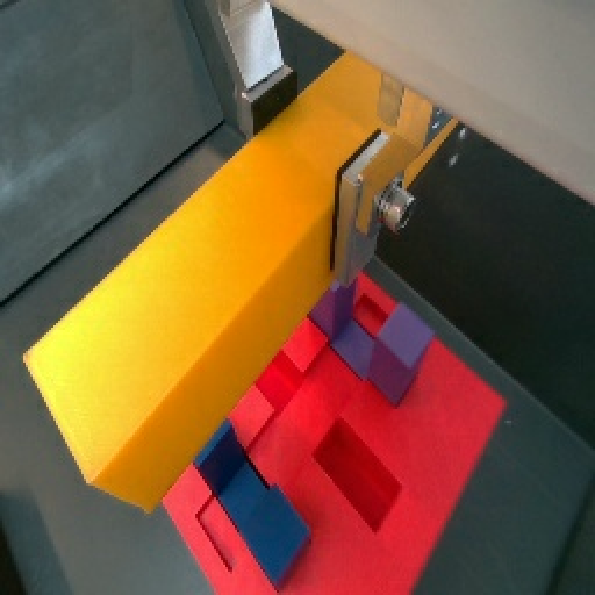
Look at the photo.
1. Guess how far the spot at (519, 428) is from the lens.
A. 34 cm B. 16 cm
A
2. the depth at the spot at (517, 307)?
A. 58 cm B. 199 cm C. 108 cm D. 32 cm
D
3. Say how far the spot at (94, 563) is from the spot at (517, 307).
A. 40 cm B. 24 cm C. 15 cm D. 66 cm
A
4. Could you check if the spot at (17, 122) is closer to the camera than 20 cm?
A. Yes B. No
B
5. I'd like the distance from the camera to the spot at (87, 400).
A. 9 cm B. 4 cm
A
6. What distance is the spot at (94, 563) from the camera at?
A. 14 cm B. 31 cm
B
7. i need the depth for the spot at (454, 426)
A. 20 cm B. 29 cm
B
